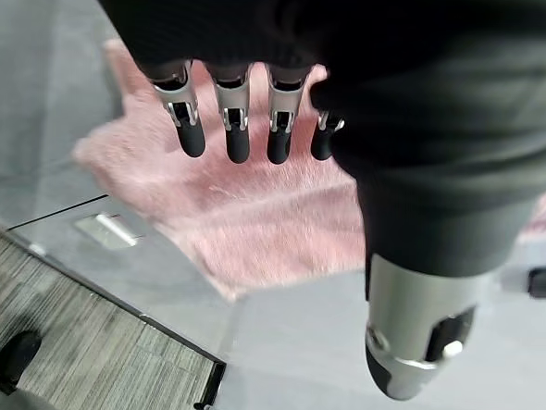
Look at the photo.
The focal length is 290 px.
The camera sees the spot at [94, 240] at a depth of 589 millimeters.
Of the two, the spot at [1, 382] and the spot at [426, 264], the one nearest the camera is the spot at [426, 264].
The Euclidean distance from the spot at [374, 181] to the spot at [94, 240] measures 650 millimeters.
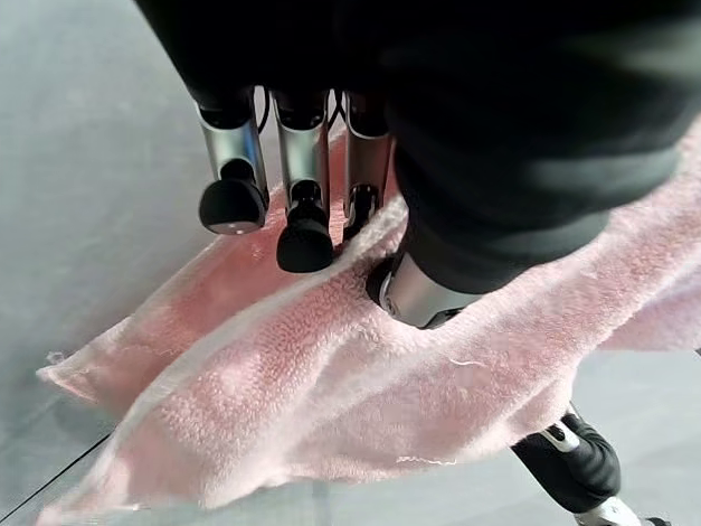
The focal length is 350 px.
The camera sees the spot at [557, 268] at a depth of 151 millimeters.
Of the two, the spot at [254, 293] and the spot at [335, 285], the one nearest the camera is the spot at [335, 285].
The Euclidean distance from the spot at [564, 294] to the spot at [335, 285] measures 105 millimeters.
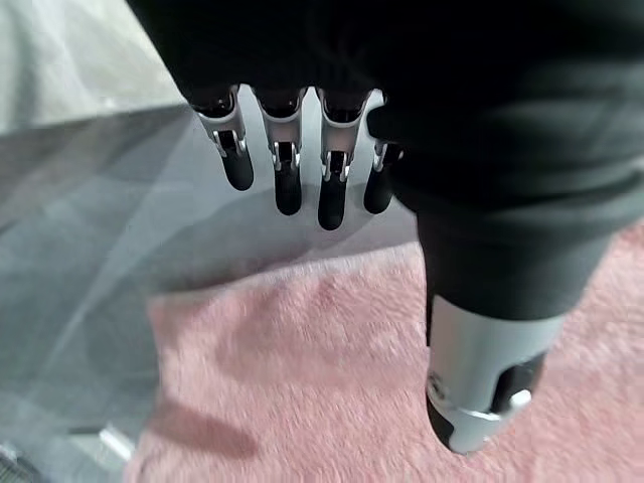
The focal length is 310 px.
The camera sees the spot at [393, 119] at a depth of 64 millimeters.
Of the two, the spot at [406, 379] and the spot at [585, 260], the one nearest the camera is the spot at [585, 260].
The Euclidean distance from the spot at [262, 66] to the spot at [609, 398] measures 167 millimeters.
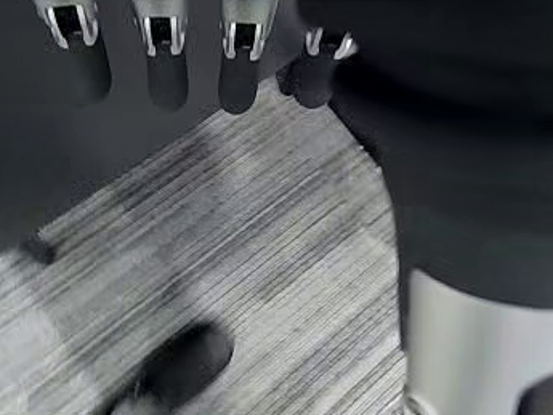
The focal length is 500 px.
The camera sees the spot at [526, 165] at a depth of 64 millimeters.
Of the two, the spot at [409, 197] and the spot at [271, 231], the one nearest the camera is the spot at [409, 197].
The Euclidean distance from the spot at [271, 231] to the spot at [210, 410] measures 225 millimeters.
